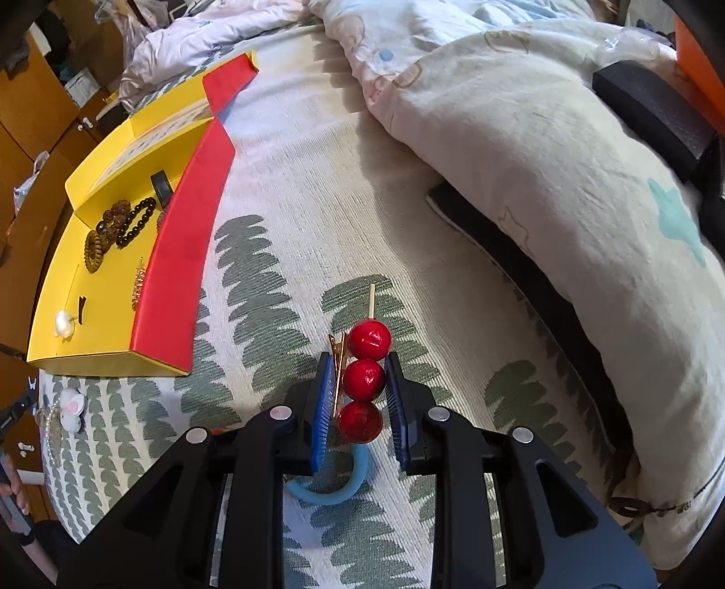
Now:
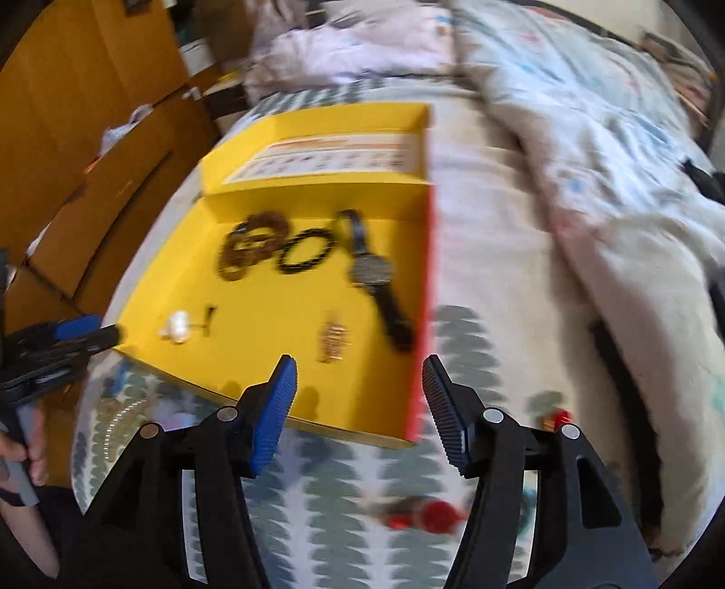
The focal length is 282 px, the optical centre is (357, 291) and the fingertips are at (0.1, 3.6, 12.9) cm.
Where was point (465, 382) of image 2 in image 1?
[240, 289]
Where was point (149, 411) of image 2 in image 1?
[60, 405]
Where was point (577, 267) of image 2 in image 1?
[387, 128]
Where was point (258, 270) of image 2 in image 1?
[108, 253]
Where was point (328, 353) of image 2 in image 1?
[137, 298]
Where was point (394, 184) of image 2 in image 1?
[187, 132]
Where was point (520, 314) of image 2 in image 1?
[318, 201]
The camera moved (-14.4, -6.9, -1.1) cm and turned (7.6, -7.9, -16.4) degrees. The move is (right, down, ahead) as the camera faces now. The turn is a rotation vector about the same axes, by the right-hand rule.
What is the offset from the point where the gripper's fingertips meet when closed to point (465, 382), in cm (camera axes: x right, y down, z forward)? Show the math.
Match in image 1: (240, 289)
Lens distortion: too large to triangulate
Depth by eye ≈ 21.2 cm
Right of the camera ≈ 8.8 cm
Down from the camera ≈ 7.5 cm
From the fingertips = (right, down, depth) − fingertips = (8.8, 7.5, 21.2) − (0.1, 3.6, 12.9) = (8.7, 3.9, 8.3) cm
Would closing now pinch that exact spot? no
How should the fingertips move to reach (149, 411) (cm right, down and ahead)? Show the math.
Match in image 1: (60, 405)
Lens distortion: too large to triangulate
Depth by eye ≈ 21.2 cm
Right of the camera ≈ -21.6 cm
Down from the camera ≈ 12.5 cm
From the fingertips = (right, down, depth) − fingertips = (-21.6, 12.5, 21.2) − (0.1, 3.6, 12.9) = (-21.7, 8.9, 8.3) cm
Would closing now pinch that exact spot? no
